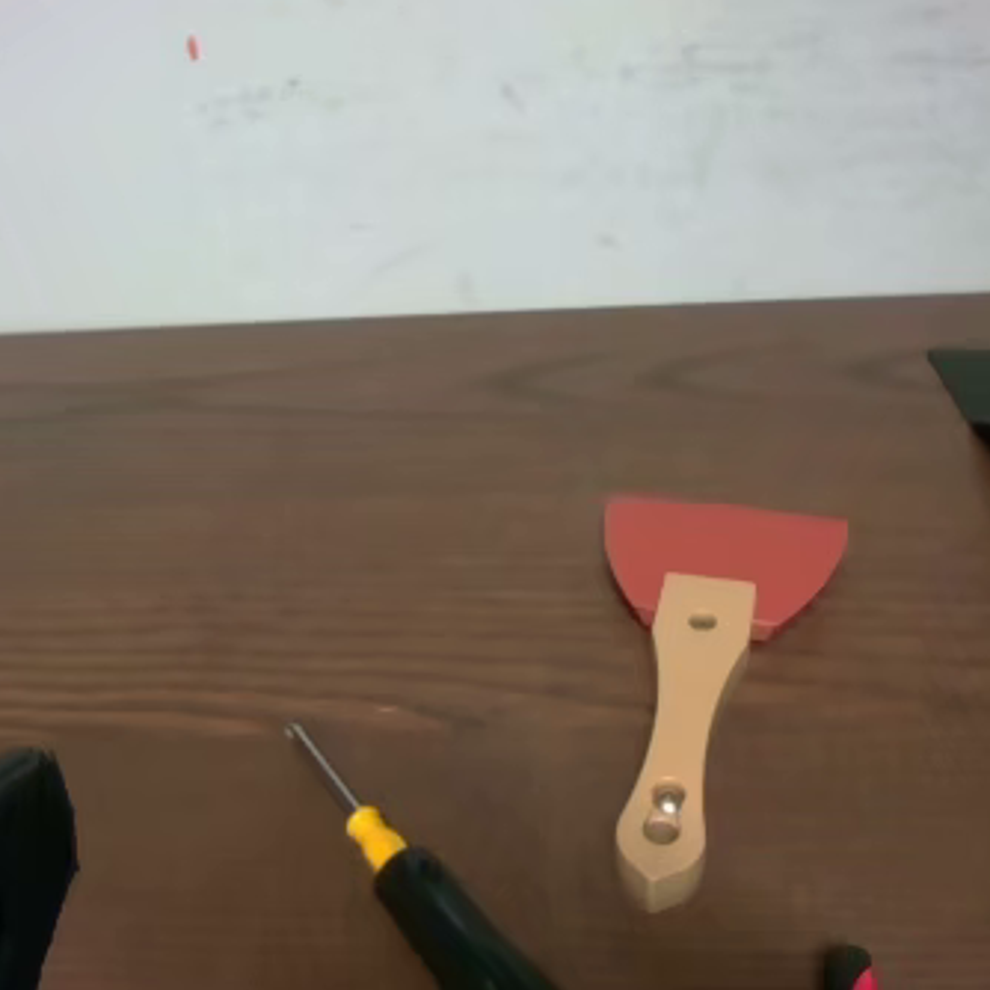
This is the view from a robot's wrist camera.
From where the picture was taken, the screwdriver at x=431, y=887 is about 10 inches away.
Distance from the fingertips to the orange-bladed scraper at x=721, y=567: 11 inches.
The screwdriver at x=431, y=887 is positioned to the gripper's left.
